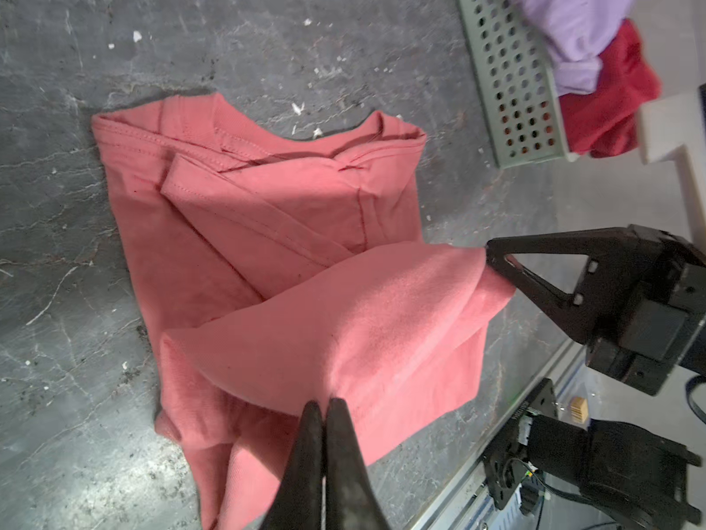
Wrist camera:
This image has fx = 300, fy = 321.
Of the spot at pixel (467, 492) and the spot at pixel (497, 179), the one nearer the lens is the spot at pixel (467, 492).
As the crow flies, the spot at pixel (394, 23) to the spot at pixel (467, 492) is 49.7 centimeters.
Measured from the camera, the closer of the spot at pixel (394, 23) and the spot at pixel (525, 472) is the spot at pixel (394, 23).
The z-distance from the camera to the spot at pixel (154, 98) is 17.2 centimeters.
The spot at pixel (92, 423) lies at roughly 15.0 centimeters from the camera.
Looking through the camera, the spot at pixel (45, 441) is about 13.8 centimeters away.
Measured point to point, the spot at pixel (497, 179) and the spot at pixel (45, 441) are 51.1 centimeters apart.
